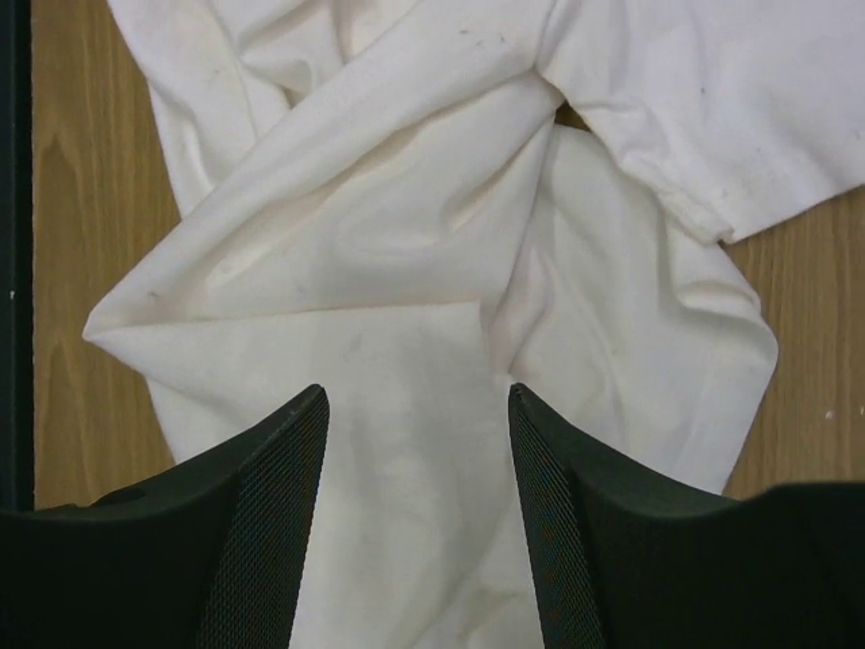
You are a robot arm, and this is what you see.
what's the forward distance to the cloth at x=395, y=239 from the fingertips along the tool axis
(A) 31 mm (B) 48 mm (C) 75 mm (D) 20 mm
(C) 75 mm
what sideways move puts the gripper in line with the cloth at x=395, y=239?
left by 9 mm
